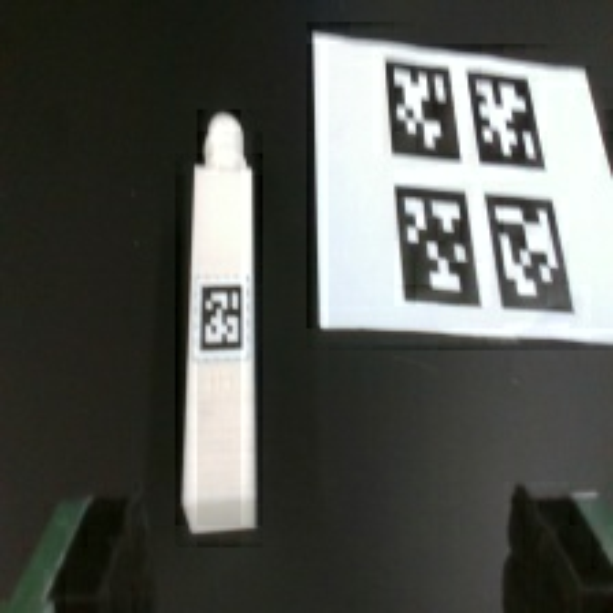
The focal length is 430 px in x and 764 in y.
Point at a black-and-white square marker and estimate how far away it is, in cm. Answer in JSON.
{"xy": [436, 258], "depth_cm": 27.1}
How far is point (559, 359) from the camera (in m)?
0.259
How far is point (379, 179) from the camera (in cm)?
28.4
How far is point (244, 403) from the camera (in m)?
0.200
